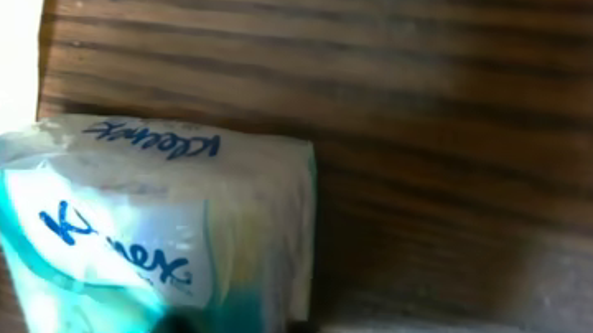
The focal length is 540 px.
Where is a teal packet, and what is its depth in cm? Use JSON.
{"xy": [150, 211], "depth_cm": 7.6}
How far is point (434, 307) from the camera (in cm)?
9.1
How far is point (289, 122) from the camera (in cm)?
8.8
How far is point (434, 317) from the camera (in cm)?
9.2
